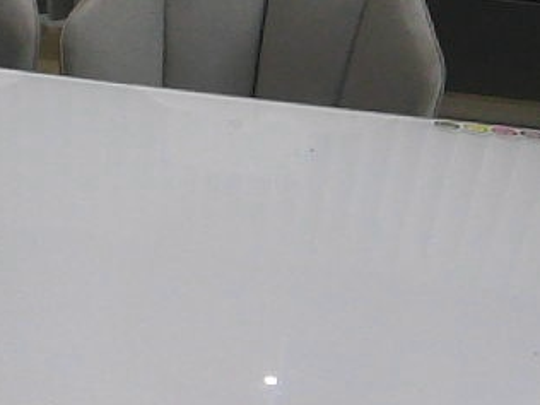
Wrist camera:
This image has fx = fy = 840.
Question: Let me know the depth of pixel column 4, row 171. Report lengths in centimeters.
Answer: 64.2 cm

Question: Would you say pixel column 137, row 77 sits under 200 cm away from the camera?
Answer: yes

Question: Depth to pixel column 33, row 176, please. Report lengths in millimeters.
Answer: 639 mm

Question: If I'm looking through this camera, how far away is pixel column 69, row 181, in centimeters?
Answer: 63.7 cm

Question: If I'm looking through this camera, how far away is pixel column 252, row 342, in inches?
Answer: 18.4 in

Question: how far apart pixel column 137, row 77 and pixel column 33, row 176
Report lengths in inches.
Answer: 19.6 in

